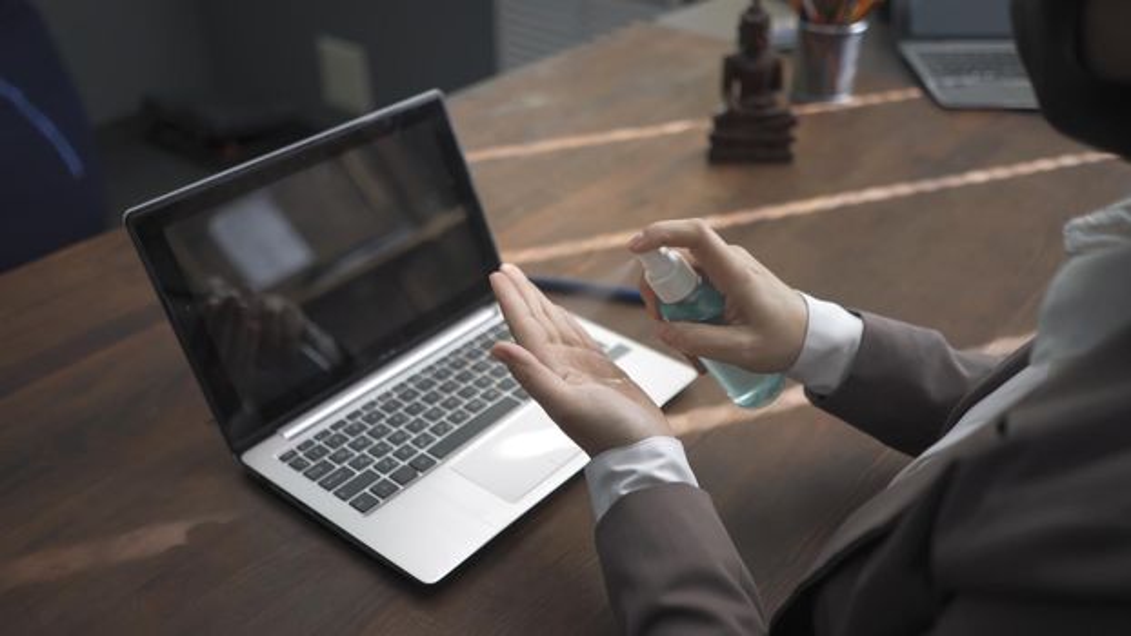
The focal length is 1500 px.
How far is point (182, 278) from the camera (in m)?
1.12
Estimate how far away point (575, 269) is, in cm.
142.0
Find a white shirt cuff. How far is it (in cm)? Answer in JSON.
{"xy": [635, 471], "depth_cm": 103.8}
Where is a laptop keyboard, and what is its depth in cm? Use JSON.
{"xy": [410, 426], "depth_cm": 117.7}
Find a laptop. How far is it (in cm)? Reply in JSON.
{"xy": [364, 337], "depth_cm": 122.9}
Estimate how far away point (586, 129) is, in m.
1.72
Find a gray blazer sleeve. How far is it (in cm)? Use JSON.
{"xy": [904, 384], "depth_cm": 115.9}
